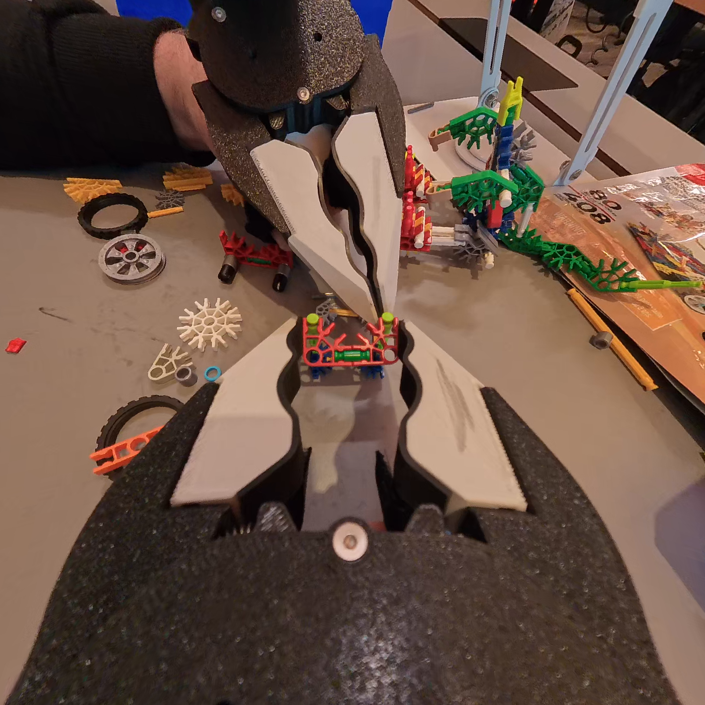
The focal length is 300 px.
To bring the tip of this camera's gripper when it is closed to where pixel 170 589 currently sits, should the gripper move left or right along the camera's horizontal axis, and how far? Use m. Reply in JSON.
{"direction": "left", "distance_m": 0.028}

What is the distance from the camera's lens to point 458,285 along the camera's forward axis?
229 mm

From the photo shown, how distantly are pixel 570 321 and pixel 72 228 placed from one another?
0.377 m

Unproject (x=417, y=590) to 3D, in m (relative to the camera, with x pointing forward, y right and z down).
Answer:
(0.046, 0.010, 0.037)

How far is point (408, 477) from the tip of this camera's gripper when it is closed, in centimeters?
9.2

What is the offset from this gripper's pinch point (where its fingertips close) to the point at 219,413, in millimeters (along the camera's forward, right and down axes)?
(-71, -37, 32)

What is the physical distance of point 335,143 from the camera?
5.52 inches

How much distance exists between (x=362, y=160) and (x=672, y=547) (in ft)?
0.837

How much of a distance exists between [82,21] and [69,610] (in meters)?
0.303

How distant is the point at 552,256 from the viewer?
23.8cm

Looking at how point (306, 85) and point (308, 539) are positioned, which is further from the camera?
point (306, 85)

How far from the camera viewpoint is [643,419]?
0.620ft

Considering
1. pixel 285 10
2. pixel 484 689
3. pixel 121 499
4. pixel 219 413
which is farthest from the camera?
pixel 285 10

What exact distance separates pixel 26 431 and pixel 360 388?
0.177m

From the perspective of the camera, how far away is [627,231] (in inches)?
10.09

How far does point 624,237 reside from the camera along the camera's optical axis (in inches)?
9.85

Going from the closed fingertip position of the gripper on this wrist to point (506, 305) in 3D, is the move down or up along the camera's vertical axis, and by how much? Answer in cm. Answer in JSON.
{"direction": "up", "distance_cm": 2.1}

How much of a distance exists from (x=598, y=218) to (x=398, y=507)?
0.969ft

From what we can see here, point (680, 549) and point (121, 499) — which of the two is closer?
point (121, 499)

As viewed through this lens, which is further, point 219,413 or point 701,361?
point 701,361

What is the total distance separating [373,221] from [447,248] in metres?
0.124

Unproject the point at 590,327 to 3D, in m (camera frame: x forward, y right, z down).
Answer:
(0.220, 0.177, -0.019)

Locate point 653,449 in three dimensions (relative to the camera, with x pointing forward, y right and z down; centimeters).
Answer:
(18.1, 18.4, 5.9)

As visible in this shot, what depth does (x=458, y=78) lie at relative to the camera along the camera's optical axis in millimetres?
401

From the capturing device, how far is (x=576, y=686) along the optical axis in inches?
1.48

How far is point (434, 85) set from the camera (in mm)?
386

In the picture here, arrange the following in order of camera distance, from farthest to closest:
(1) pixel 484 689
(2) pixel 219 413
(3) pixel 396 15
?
(3) pixel 396 15 > (2) pixel 219 413 > (1) pixel 484 689
